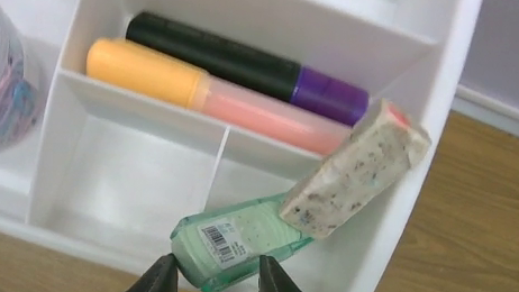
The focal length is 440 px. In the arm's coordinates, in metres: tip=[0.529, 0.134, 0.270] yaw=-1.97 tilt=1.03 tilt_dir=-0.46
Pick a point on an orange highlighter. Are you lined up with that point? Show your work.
Orange highlighter: pixel (210, 94)
Where the gripper would land if lowered vertically: (217, 266)
Offset right in the image ≈ -0.002 m
Offset up in the image ≈ 0.062 m
Image right, in the arm's axes = (cos(yaw), sin(yaw)) = (cos(-1.97), sin(-1.97)) = (-0.389, -0.921)
Image up, in the arm's axes = (-sin(yaw), cos(yaw)) = (0.921, -0.389)
Move = offset right × image right + offset up × image up = -0.002 × (-0.389, -0.921) + 0.062 × (0.921, -0.389) = (0.058, -0.022) m
Goal = tip + move = (0.529, 0.134) + (0.058, -0.022) = (0.587, 0.112) m
Distance to move = √(0.058² + (-0.022)²) = 0.062 m
Lined up (within 0.02 m)? 0.062 ≥ 0.02, so no
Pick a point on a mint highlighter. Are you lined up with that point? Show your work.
Mint highlighter: pixel (233, 245)
Where the gripper would land if lowered vertically: (217, 266)
Offset right in the image ≈ 0.005 m
Offset up in the image ≈ 0.006 m
Image right, in the arm's axes = (cos(yaw), sin(yaw)) = (cos(-1.97), sin(-1.97)) = (-0.389, -0.921)
Image up, in the arm's axes = (-sin(yaw), cos(yaw)) = (0.921, -0.389)
Move = offset right × image right + offset up × image up = 0.005 × (-0.389, -0.921) + 0.006 × (0.921, -0.389) = (0.004, -0.007) m
Goal = tip + move = (0.529, 0.134) + (0.004, -0.007) = (0.533, 0.127) m
Distance to move = √(0.004² + (-0.007)²) = 0.008 m
Lined up (within 0.02 m)? 0.008 < 0.02, so yes
